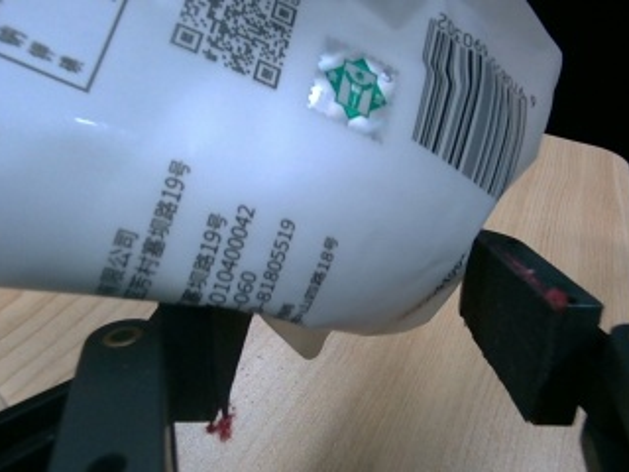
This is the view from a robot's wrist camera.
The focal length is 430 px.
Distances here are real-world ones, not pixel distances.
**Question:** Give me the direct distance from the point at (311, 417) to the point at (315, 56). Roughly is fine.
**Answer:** Roughly 13 centimetres.

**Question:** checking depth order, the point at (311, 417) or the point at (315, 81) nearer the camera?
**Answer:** The point at (315, 81).

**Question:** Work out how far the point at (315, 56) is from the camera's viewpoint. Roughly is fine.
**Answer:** Roughly 6 centimetres.

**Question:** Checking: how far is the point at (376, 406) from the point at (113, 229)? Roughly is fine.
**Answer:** Roughly 13 centimetres.

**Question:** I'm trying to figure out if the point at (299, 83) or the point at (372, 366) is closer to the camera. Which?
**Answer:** The point at (299, 83).

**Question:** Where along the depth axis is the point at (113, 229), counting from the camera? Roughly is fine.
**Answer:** Roughly 5 centimetres.

